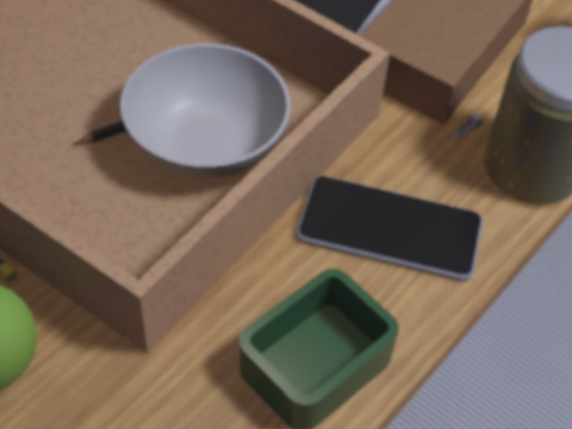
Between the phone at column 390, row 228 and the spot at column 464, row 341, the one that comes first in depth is the phone at column 390, row 228.
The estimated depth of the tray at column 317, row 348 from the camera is 28.2 inches.
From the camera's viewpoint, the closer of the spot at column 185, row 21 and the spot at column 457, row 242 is the spot at column 457, row 242.
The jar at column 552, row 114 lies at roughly 28.5 inches from the camera.
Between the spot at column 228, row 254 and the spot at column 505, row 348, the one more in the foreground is the spot at column 228, row 254.
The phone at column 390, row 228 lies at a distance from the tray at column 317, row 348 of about 4.8 inches.
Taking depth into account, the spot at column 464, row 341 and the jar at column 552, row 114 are 35.1 inches apart.
